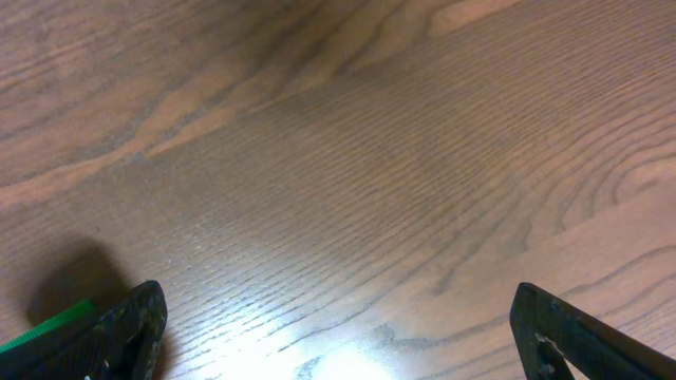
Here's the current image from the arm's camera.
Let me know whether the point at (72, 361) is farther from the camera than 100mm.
no

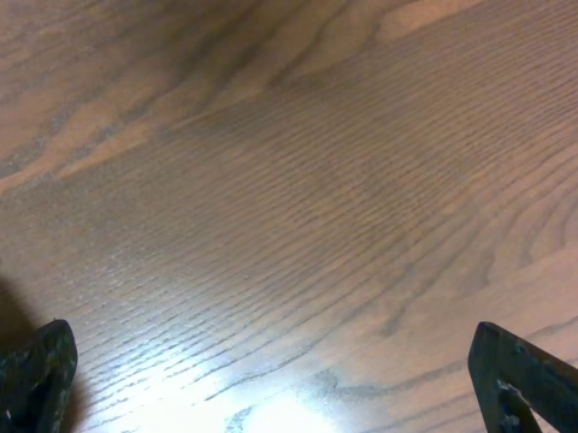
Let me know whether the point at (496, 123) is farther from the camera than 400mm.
no

